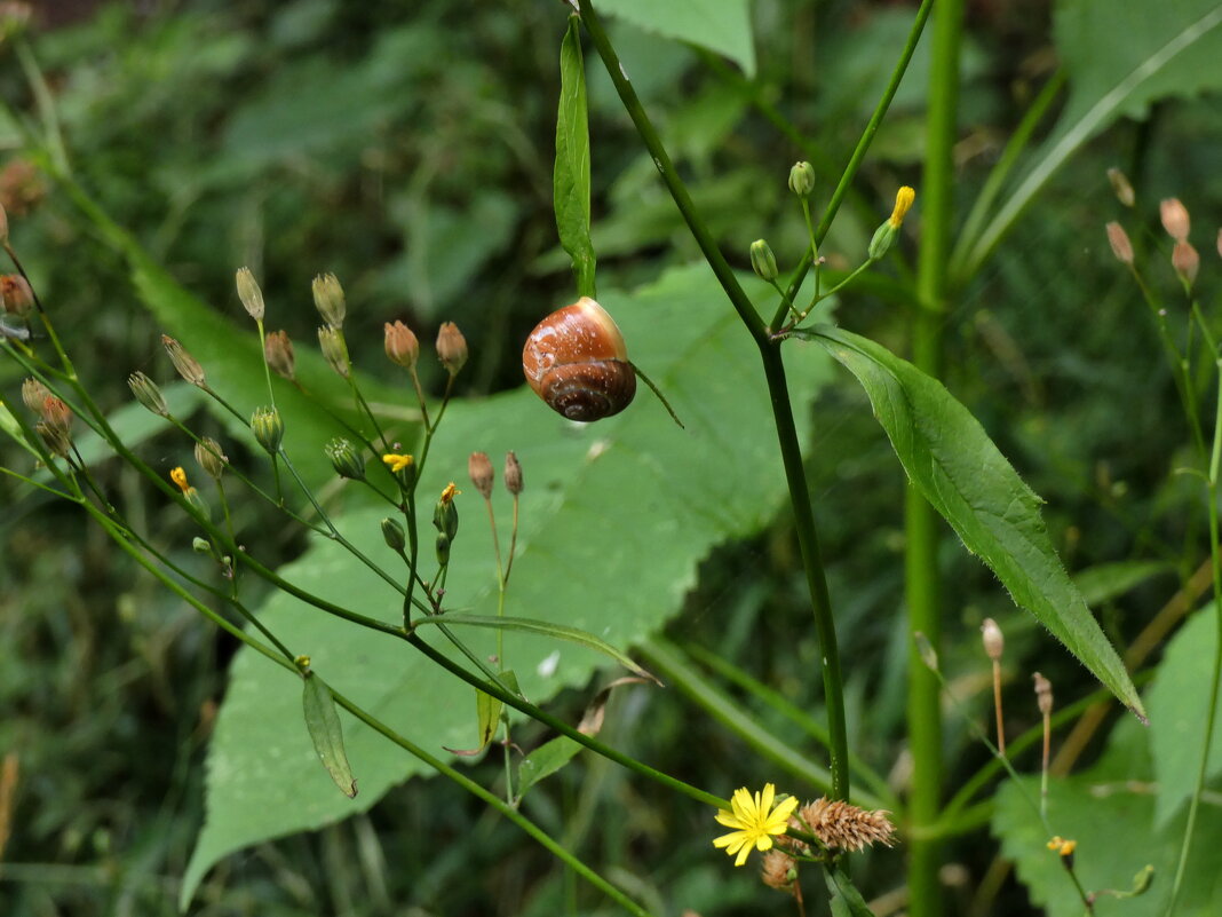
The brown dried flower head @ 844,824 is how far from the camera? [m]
Around 0.265 metres
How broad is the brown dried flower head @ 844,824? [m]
Around 0.007 metres
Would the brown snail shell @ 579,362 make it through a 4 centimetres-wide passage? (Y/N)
Y
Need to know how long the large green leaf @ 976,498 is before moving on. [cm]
Around 7.2 centimetres
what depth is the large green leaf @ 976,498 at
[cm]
Around 26.6 centimetres
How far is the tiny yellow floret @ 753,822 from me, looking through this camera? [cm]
Around 27.8 centimetres
